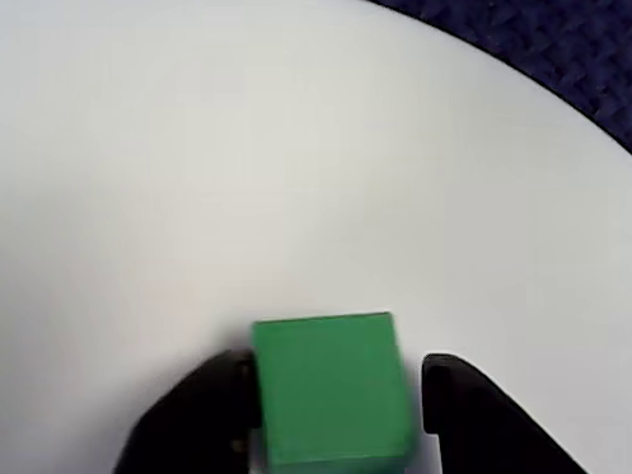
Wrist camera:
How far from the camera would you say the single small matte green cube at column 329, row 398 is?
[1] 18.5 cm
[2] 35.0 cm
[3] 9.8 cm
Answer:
[3] 9.8 cm
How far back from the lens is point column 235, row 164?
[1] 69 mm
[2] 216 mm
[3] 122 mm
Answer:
[3] 122 mm
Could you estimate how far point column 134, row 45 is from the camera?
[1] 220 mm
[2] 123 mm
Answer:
[2] 123 mm
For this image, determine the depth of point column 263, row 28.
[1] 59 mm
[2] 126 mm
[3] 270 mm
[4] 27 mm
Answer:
[2] 126 mm
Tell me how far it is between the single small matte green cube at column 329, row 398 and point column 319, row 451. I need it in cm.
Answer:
0.8 cm
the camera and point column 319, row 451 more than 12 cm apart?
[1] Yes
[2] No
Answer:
[2] No
